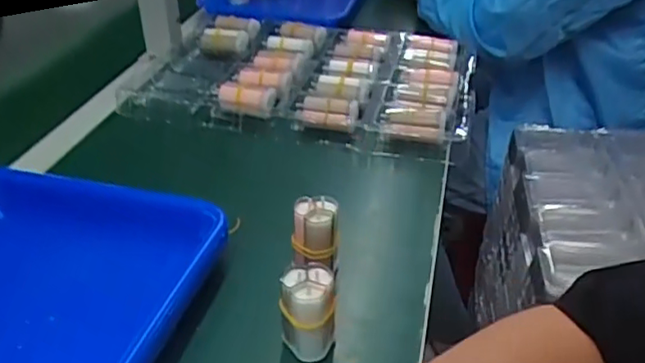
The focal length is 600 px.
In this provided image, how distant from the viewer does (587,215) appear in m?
0.60

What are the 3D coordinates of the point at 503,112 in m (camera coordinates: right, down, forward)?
(0.317, -0.120, 1.061)

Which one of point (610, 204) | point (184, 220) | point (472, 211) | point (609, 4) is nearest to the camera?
point (184, 220)

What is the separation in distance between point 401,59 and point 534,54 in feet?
0.70

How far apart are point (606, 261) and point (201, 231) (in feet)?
1.19

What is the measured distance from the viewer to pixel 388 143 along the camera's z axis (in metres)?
0.67

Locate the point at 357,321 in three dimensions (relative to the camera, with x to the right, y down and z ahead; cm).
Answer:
(2.7, 10.8, 46.7)

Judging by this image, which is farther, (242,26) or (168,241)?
(242,26)

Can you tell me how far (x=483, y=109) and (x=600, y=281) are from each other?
811 mm

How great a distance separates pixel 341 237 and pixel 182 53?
1.584ft

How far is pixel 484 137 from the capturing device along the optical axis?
100.1cm

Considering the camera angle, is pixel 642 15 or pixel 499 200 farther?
pixel 642 15

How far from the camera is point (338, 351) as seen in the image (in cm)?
44.1

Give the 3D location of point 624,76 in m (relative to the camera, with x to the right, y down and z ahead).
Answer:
(0.451, -0.157, 0.908)

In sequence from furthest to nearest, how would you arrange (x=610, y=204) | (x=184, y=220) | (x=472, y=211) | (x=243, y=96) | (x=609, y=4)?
(x=472, y=211)
(x=609, y=4)
(x=243, y=96)
(x=610, y=204)
(x=184, y=220)

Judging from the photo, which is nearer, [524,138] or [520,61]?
[524,138]

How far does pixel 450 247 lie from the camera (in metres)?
1.12

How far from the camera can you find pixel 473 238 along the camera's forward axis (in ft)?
3.65

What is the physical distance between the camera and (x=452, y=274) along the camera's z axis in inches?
44.86

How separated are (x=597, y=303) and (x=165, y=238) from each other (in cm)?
35.5

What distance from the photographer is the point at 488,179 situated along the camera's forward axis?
106.6 cm

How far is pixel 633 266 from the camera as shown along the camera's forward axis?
1.044 feet

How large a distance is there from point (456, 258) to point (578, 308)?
0.85 metres
